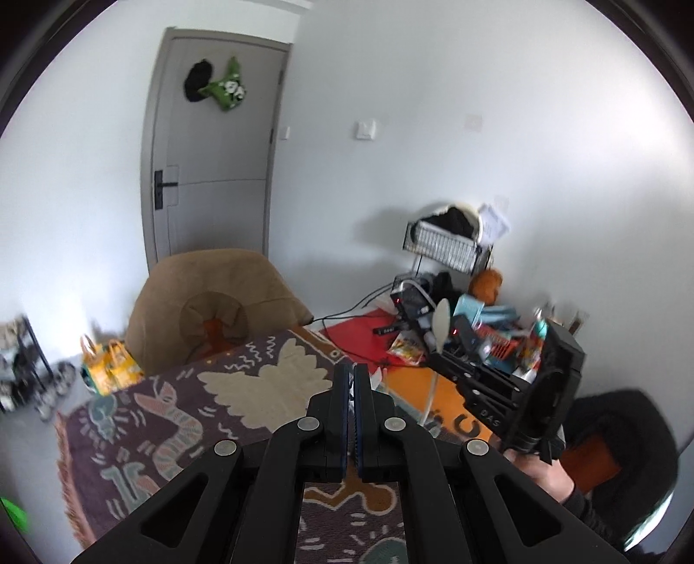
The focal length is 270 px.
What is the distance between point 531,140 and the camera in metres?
0.554

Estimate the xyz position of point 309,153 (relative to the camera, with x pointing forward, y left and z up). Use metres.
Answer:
(1.284, 0.217, 0.807)

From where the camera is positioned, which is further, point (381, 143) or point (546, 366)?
point (381, 143)

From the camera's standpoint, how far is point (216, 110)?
1124 mm

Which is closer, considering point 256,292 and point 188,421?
point 188,421

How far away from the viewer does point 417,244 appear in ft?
2.640

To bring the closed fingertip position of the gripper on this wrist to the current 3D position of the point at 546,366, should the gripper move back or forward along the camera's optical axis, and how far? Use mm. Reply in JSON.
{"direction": "forward", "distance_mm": 50}

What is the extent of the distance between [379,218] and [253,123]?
1.095 m

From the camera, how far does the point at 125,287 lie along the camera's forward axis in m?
1.215

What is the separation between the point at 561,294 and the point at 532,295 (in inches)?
3.90

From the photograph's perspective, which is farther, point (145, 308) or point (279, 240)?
point (279, 240)

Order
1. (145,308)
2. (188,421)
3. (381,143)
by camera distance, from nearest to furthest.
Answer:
(188,421) → (145,308) → (381,143)

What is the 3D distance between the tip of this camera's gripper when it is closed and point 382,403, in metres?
0.038

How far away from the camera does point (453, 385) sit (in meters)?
0.599

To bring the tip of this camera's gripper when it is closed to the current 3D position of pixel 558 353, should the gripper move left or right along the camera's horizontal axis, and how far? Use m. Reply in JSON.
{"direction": "right", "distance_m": 0.174}

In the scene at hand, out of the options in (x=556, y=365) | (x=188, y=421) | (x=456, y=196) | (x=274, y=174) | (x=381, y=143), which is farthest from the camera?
(x=274, y=174)

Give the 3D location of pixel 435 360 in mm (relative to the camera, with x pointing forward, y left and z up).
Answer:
(281, -95, -65)

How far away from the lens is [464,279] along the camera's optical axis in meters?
0.827

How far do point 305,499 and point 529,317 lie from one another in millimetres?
790

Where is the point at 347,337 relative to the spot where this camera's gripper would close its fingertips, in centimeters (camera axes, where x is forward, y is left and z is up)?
(58.1, 0.5, -6.0)

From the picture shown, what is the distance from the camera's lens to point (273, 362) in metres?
0.579

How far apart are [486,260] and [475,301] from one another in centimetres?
17.7

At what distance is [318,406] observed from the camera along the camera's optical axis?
0.302ft

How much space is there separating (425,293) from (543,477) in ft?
2.009

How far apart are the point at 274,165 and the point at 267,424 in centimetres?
163.0

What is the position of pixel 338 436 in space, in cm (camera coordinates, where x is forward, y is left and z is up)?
(7.7, 0.4, -4.2)

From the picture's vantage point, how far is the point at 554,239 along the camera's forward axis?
601mm
